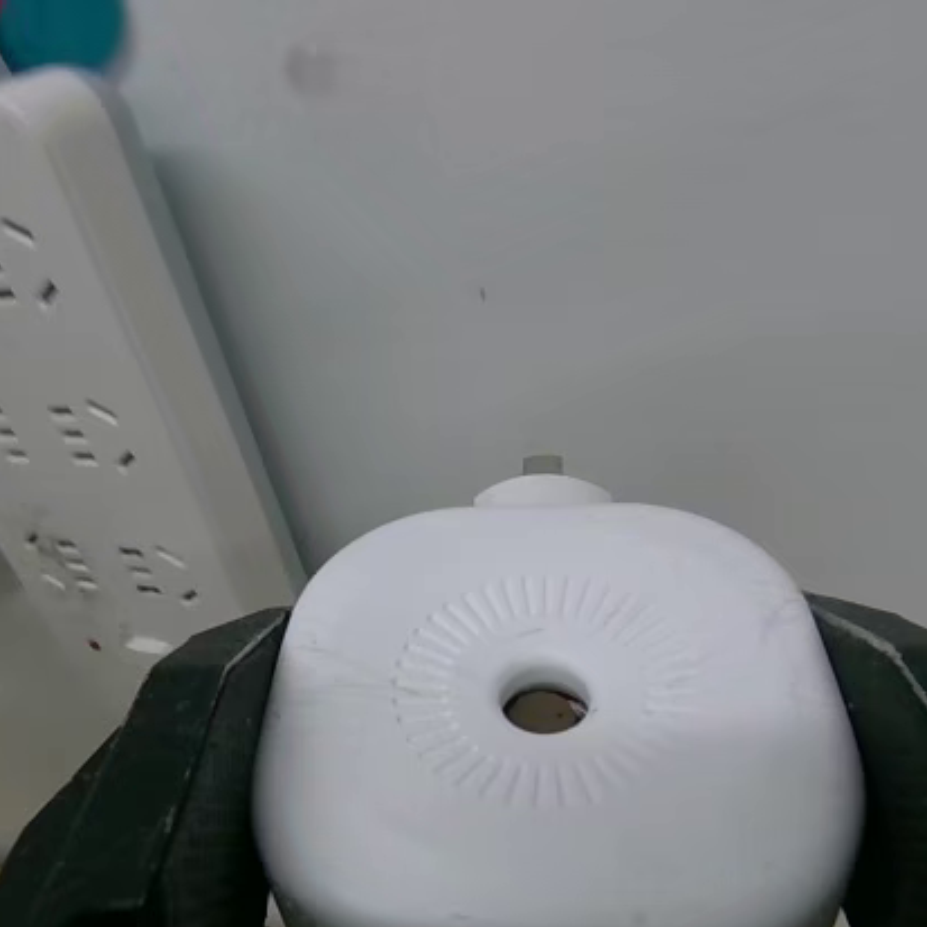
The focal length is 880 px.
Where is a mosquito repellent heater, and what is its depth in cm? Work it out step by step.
Pixel: (562, 786)
Edges: (256, 777), (858, 772)
Apparent size = √((858 - 256)² + (777 - 772)²) = 602 px
True size ≈ 5.2 cm
Distance = focal length · true size / apparent size = 880 · 5.2 / 602 = 7.6 cm
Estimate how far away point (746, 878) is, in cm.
6.6
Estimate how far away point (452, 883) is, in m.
0.067
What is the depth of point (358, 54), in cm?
17.5
